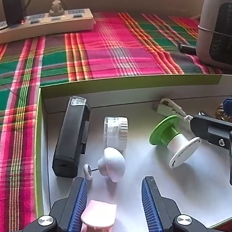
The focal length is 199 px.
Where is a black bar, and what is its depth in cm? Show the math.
Position in the image: (71, 138)
Opposite edges: (59, 133), (86, 140)
Span in pixels = √((86 − 59)² + (140 − 133)²) = 28 px
Actual span ≈ 2.2 cm
Distance from the camera = focal length × actual span / span in pixels = 199 × 2.2 / 28 = 15.6 cm
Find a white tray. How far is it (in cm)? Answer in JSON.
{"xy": [210, 94], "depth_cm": 22.2}
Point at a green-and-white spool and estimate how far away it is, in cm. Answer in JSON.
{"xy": [173, 140], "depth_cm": 15.2}
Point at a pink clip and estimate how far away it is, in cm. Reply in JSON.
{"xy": [96, 230], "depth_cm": 9.4}
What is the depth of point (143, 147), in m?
0.174
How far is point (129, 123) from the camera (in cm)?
19.2
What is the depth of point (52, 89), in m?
0.174
